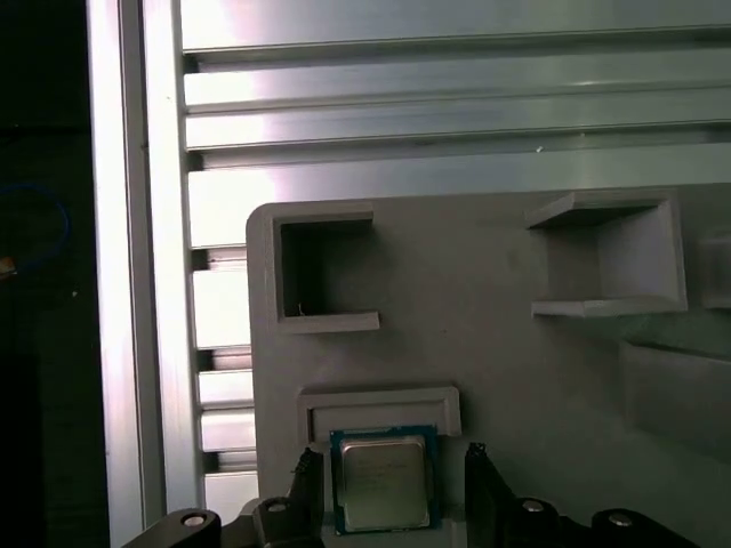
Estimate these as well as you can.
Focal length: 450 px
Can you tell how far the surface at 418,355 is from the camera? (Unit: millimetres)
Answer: About 172 mm.
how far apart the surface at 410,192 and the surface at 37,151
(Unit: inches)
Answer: About 46.3 in.
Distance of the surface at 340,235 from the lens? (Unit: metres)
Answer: About 0.169 m.
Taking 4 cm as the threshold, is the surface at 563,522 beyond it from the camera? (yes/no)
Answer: Yes.
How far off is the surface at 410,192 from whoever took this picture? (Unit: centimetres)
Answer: About 18.0 cm.
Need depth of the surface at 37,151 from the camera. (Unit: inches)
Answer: About 40.4 in.
